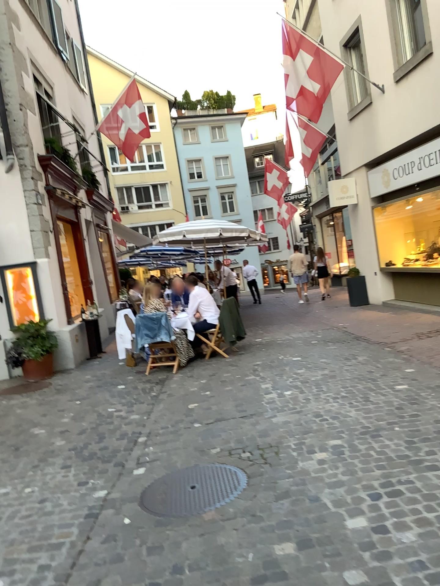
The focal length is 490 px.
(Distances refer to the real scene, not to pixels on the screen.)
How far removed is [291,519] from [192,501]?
69 cm

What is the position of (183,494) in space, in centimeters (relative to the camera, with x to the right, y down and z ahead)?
(-23, 134, 315)

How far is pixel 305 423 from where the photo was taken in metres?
4.06

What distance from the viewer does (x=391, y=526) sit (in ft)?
8.00

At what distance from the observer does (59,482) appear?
359 cm

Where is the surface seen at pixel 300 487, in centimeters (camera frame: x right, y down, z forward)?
(50, 123, 299)

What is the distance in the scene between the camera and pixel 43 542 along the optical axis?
2.81 metres

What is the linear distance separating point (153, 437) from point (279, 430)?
45.5 inches

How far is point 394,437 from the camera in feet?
11.5

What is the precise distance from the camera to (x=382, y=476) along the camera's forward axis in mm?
2961

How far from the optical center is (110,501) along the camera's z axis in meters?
3.24

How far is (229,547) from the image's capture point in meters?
2.49

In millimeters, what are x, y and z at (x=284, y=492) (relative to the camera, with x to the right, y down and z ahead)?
(397, 1253, 2973)

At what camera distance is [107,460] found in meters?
3.95
